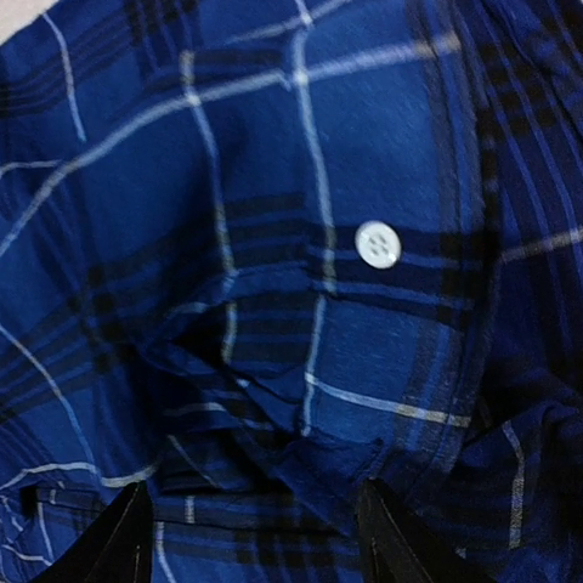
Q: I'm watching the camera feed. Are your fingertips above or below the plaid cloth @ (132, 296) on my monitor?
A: In the image, the fingertips are below the plaid cloth @ (132, 296).
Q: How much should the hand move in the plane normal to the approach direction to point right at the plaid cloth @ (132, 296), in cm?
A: It's 3.7 centimetres left and 3.3 centimetres up in the gripper's frame.
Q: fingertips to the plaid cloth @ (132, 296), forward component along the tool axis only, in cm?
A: About 4.9 centimetres along the axis.
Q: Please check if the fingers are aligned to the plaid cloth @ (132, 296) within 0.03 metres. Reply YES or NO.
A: NO
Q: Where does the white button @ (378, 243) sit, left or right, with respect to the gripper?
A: Right, no doubt.
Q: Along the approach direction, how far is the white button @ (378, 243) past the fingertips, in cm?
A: 4.4 centimetres forward.
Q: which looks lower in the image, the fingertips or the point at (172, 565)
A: In the image, the point at (172, 565) appears lower than the fingertips.
